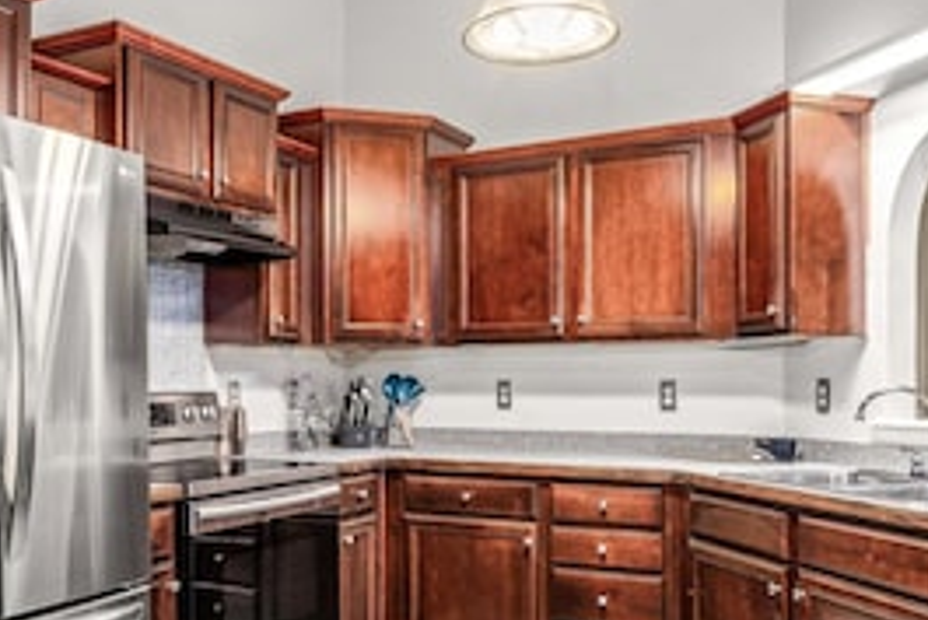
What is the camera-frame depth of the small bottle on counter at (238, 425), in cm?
421.3
